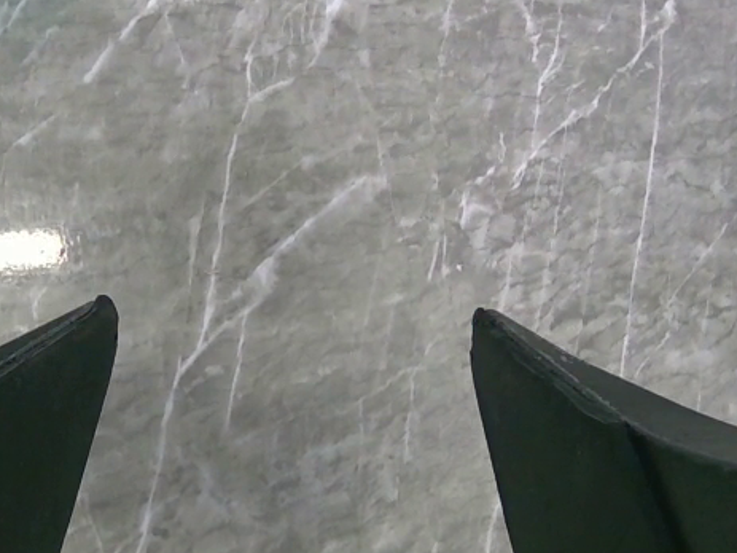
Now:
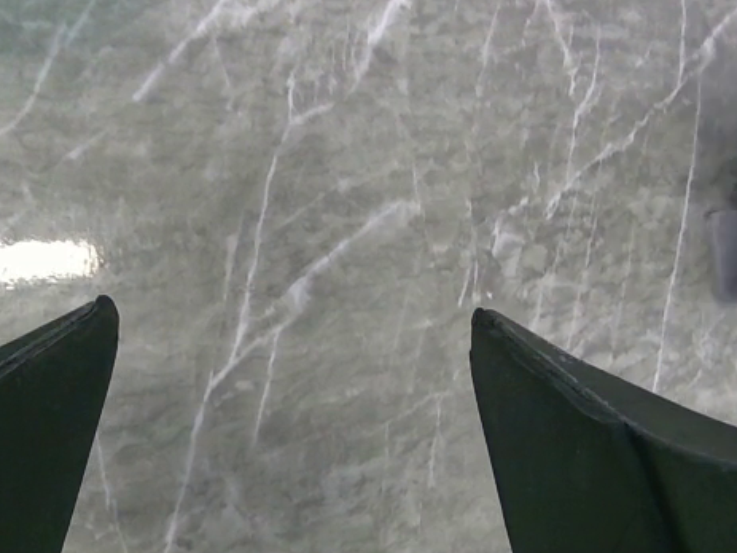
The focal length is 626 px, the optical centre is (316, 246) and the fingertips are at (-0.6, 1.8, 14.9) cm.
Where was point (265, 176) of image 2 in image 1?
[225, 155]
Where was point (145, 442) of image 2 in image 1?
[114, 432]
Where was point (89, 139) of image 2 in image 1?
[40, 124]
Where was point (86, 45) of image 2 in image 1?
[31, 25]
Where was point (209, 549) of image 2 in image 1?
[185, 536]
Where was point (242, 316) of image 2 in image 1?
[209, 300]
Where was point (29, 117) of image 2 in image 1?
out of view
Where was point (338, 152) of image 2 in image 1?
[300, 128]
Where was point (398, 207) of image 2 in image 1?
[364, 182]
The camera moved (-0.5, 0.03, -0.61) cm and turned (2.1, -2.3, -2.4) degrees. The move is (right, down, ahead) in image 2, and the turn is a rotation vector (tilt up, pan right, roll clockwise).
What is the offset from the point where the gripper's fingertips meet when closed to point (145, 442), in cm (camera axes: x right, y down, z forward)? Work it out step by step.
In image 1: (114, 432)
Lens distortion: small
Corrected for the turn = (114, 432) rotated by (-2.1, 2.3, 2.4) degrees = (131, 447)
Shift in x = 131 - 145 = -14 px
Pixels from centre = 131 - 316 = -185 px
Depth = (focal length * move right - pixels from centre * move ahead) / shift = (626 * (-0.5) - (-185) * (-0.61)) / (-14) = (-313 - 112.85) / (-14) = -425.85 / (-14) = 30.4 cm
Right of the camera = (x - centre x) * depth / focal length = (145 - 316) * 30.4 / 626 = -8.3 cm
Down from the camera = (y - centre y) * depth / focal length = (442 - 246) * 30.4 / 626 = 9.5 cm
Offset = (right, down, depth) - fingertips = (-8.3, 9.5, 30.4) - (-0.6, 1.8, 14.9) = (-7.7, 7.7, 15.5) cm
Would the fingertips close on that exact spot? no
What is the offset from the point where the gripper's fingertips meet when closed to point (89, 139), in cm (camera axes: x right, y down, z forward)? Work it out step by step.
In image 1: (40, 124)
Lens distortion: small, but the point shifts too little to triangulate reliably
Depth ~ 30.7 cm
Right of the camera = (x - centre x) * depth / focal length = (89 - 316) * 30.7 / 626 = -11.1 cm
Down from the camera = (y - centre y) * depth / focal length = (139 - 246) * 30.7 / 626 = -5.2 cm
Offset = (right, down, depth) - fingertips = (-11.1, -5.2, 30.7) - (-0.6, 1.8, 14.9) = (-10.5, -7.0, 15.8) cm
Would the fingertips close on that exact spot? no
